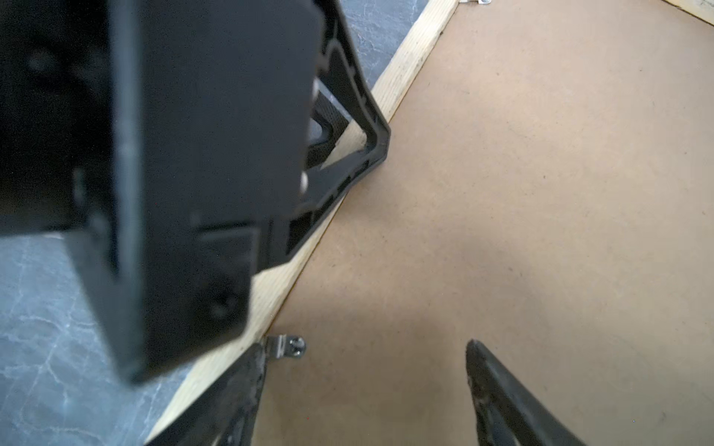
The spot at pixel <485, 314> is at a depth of 4.5 inches.
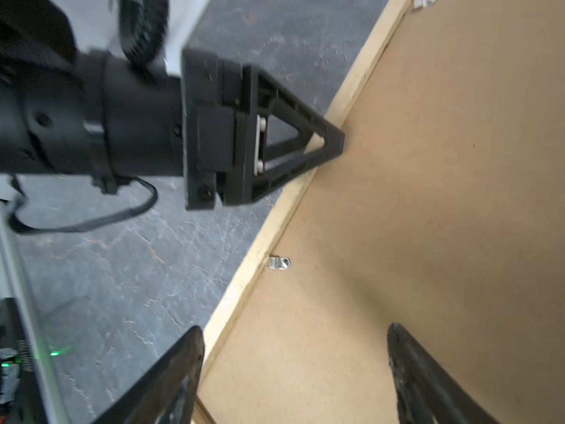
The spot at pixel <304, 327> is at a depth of 6.7 inches.
